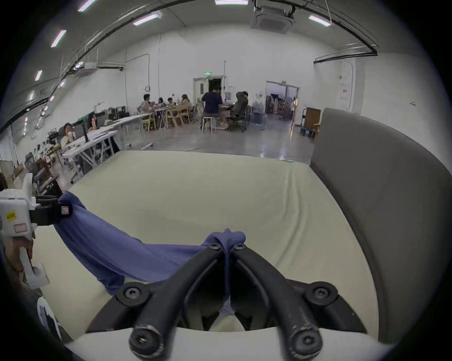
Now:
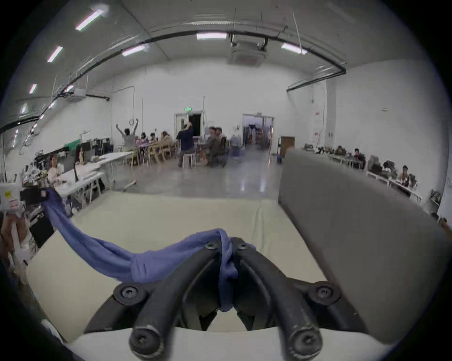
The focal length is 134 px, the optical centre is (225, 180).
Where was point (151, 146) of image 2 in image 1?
[168, 110]
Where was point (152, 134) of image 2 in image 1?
[170, 99]
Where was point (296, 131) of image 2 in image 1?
[322, 105]
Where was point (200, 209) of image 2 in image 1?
[224, 166]
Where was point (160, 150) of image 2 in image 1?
[178, 114]
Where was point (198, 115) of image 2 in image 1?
[219, 79]
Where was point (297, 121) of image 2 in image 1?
[323, 95]
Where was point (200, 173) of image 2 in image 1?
[220, 136]
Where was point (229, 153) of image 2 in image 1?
[251, 119]
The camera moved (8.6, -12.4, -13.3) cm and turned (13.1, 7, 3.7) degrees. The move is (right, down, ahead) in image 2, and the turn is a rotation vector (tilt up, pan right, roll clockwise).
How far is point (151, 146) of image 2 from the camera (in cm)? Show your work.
In image 1: (168, 110)
Lens distortion: too large to triangulate
Depth by eye ≈ 419.4 cm
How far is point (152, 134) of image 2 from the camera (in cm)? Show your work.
In image 1: (170, 99)
Lens distortion: too large to triangulate
Depth by eye ≈ 554.2 cm
